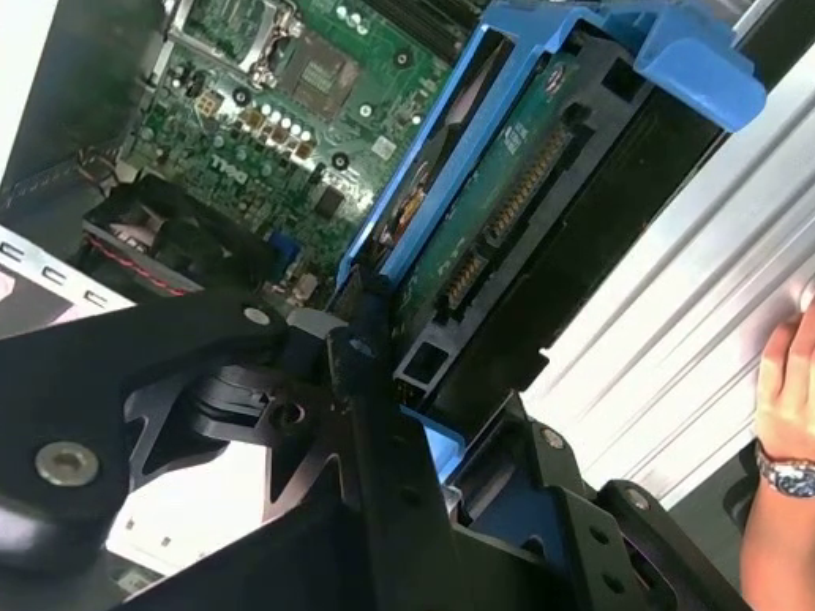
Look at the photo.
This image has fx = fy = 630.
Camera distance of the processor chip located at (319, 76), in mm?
Looks like 392 mm.

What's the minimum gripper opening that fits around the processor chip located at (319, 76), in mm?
41 mm or so.

